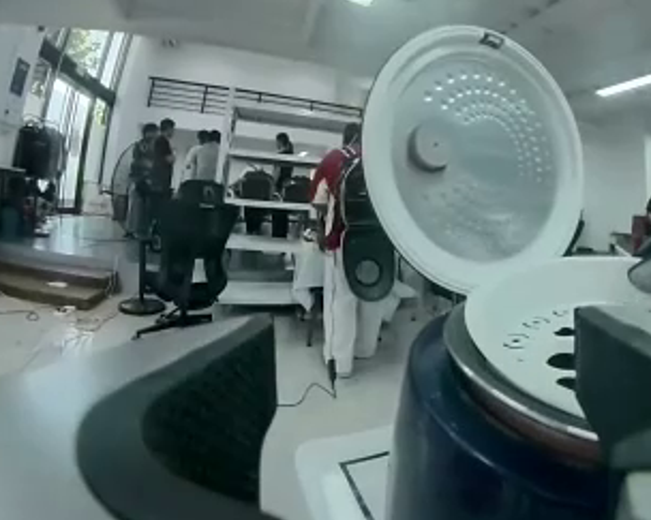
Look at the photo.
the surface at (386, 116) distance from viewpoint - 0.24 meters
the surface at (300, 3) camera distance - 2.37 meters
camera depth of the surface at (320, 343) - 2.59 meters
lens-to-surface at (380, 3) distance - 2.24 meters
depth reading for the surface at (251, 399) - 0.10 meters
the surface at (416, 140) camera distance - 0.25 meters
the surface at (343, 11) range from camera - 2.46 meters
